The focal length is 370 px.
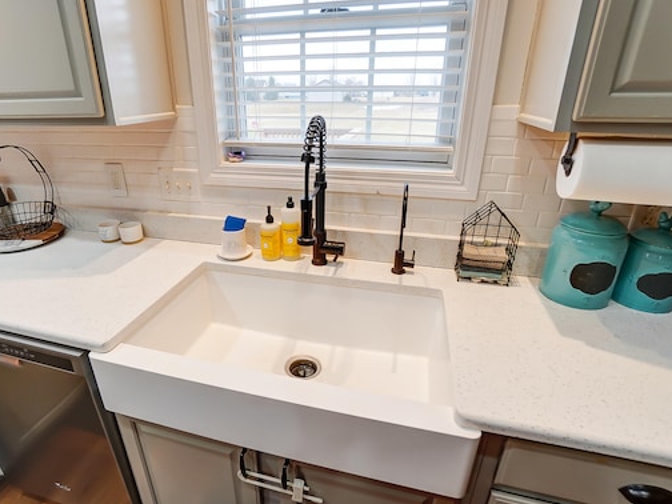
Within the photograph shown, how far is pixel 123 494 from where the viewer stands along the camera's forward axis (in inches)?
42.5

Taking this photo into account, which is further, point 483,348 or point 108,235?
point 108,235

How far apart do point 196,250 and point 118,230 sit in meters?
0.35

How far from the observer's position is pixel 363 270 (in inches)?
49.8

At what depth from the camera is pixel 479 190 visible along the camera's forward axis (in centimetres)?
120

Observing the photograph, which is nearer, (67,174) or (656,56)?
(656,56)

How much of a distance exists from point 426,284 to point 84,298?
1030mm

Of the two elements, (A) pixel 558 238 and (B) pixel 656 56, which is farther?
(A) pixel 558 238

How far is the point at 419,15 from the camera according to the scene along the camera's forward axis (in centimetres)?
113

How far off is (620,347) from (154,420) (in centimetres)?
113

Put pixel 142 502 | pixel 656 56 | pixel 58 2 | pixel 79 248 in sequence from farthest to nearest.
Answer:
pixel 79 248 > pixel 142 502 > pixel 58 2 > pixel 656 56

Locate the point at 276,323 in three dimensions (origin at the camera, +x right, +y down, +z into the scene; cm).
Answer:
(-22, 26, 132)

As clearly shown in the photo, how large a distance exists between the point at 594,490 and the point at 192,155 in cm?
144

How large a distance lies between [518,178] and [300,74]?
0.78 meters

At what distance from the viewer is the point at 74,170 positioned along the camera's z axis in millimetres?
1442

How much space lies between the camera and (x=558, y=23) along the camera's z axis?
2.86 ft

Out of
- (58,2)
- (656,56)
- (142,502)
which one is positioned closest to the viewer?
(656,56)

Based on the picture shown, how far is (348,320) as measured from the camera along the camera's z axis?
1.27m

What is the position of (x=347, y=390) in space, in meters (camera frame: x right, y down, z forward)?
(0.02, 0.29, 0.79)

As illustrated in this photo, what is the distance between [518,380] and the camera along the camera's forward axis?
2.63ft

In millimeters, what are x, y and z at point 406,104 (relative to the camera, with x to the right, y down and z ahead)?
(224, -484, 1224)

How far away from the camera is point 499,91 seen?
42.8 inches

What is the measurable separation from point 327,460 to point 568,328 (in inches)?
26.9
